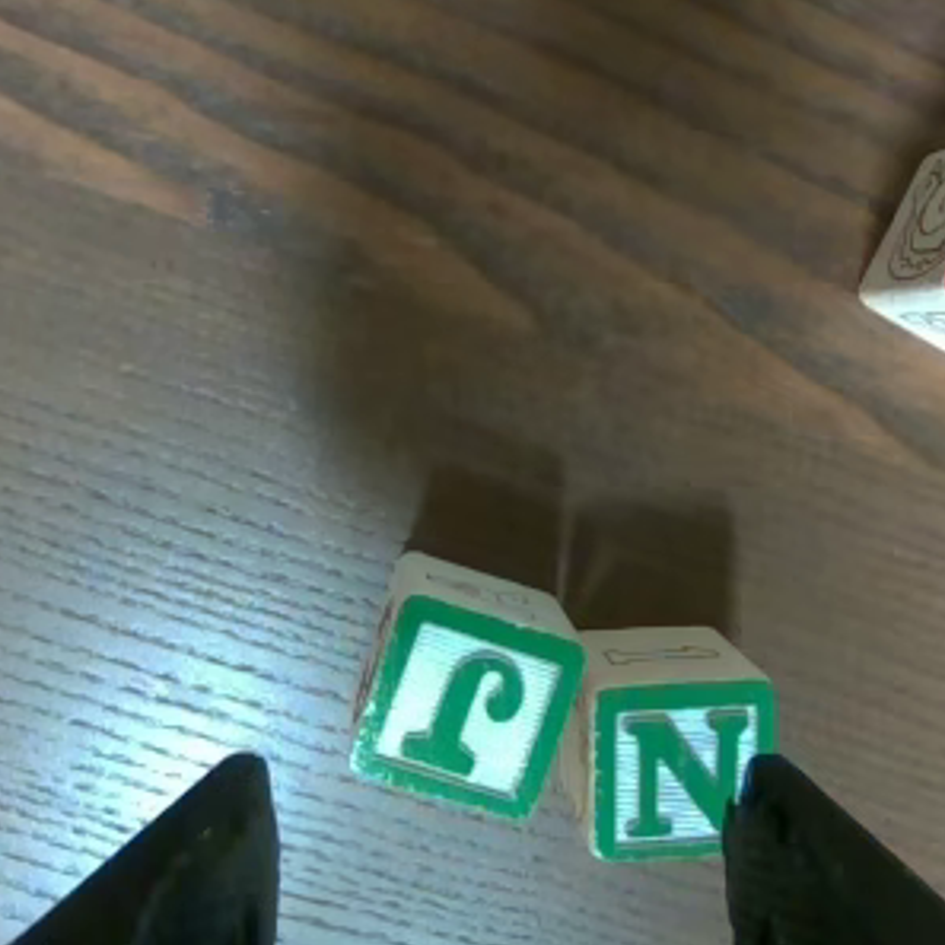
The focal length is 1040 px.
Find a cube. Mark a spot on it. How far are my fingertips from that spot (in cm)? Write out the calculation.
Where the fingertips would meet: pixel (482, 816), depth ≈ 9.5 cm
Cube: pixel (469, 685), depth ≈ 15.7 cm
Ahead = object depth - fingertip depth = 15.7 - 9.5 = 6.2 cm
Right of the fingertips ≈ -0.3 cm
Down from the fingertips ≈ 0.2 cm
Straight-line distance = sqrt(ahead^2 + right^2 + down^2) = sqrt(6.2^2 + (-0.3)^2 + 0.2^2) = 6.2 cm
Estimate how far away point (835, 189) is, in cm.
18.7
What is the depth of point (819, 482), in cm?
19.2
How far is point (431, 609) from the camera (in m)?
0.155
